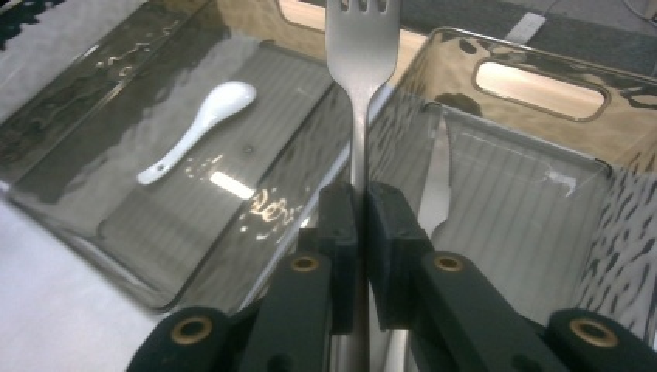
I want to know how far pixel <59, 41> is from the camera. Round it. 15 in
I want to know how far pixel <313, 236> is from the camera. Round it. 3 in
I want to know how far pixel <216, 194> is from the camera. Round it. 11 in
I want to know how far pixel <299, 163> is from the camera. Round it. 9 in
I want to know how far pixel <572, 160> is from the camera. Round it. 10 in
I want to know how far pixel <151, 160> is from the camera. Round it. 12 in
